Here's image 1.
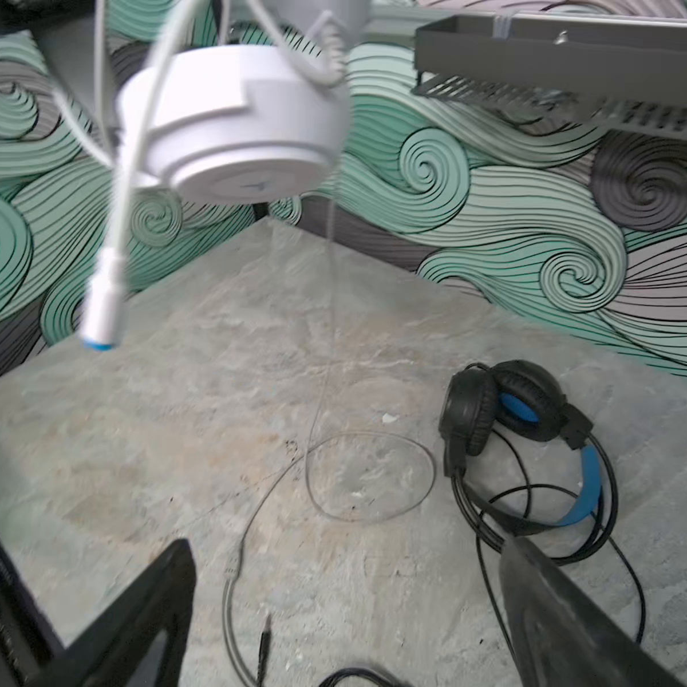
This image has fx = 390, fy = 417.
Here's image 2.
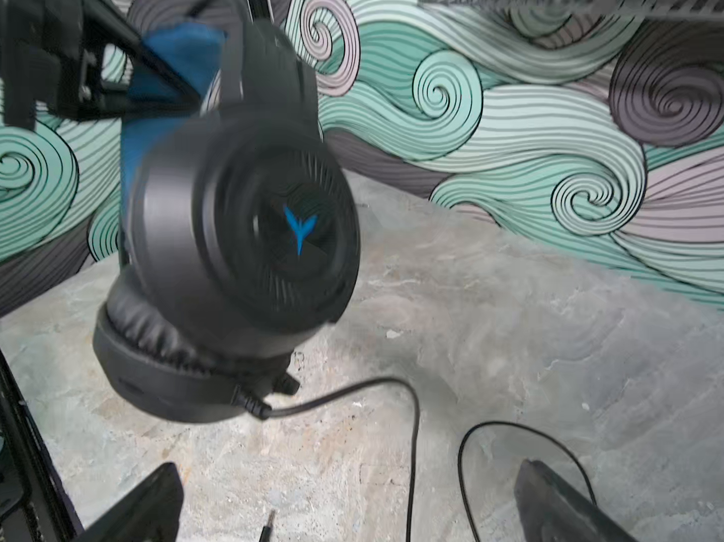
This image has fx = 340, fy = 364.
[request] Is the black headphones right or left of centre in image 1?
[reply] right
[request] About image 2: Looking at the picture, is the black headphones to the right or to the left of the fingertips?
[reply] left
